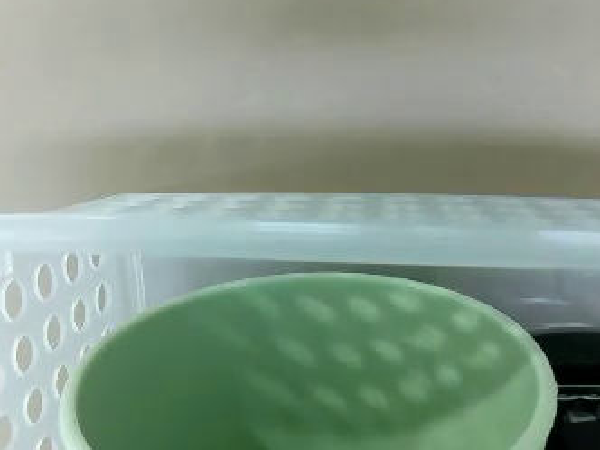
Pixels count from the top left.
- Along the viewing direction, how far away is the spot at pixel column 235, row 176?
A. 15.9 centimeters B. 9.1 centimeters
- A. 15.9 centimeters
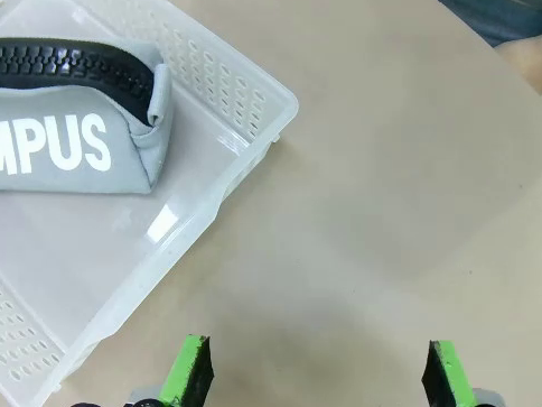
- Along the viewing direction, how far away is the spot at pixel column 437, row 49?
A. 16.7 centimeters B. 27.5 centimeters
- B. 27.5 centimeters
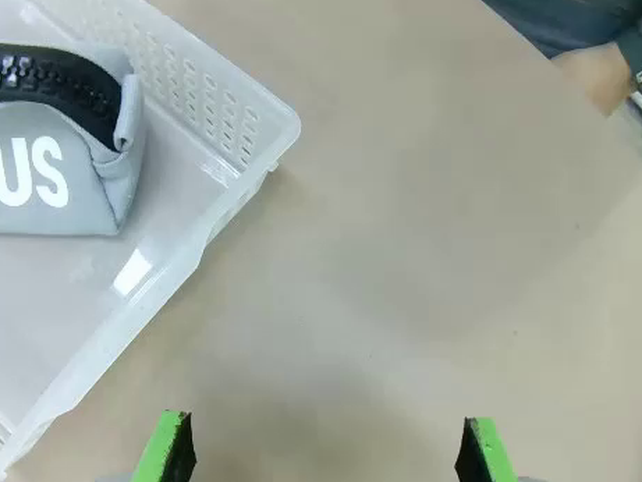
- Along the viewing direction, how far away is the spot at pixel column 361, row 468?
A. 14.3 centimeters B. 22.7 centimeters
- B. 22.7 centimeters
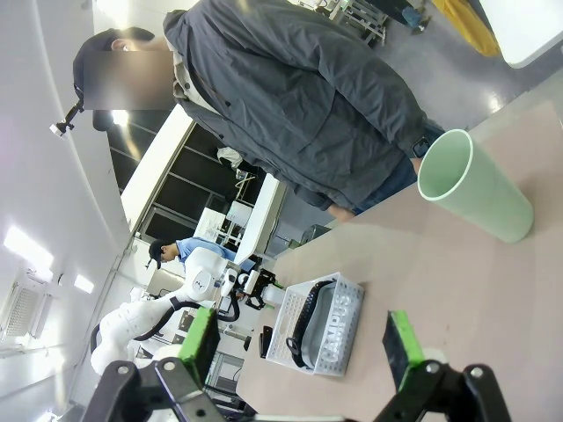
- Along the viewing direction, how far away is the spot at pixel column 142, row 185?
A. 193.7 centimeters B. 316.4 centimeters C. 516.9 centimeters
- C. 516.9 centimeters
